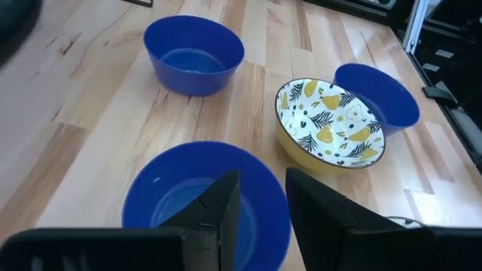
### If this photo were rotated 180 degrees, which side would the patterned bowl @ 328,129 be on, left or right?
left

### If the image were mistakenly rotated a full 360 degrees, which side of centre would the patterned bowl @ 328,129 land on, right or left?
right

